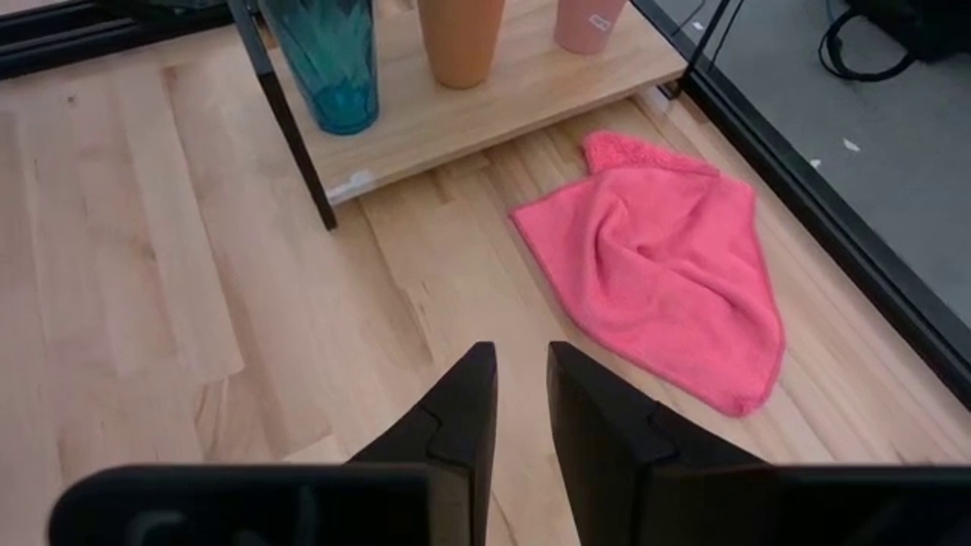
Quick one: is the pink cloth at 666,273 under 100 mm wide? Write 1 for yes and 0 for no.
=> 0
Depth of the shelf at 501,105 from the viewer? No need to be exact.
=> The shelf at 501,105 sits about 478 mm away.
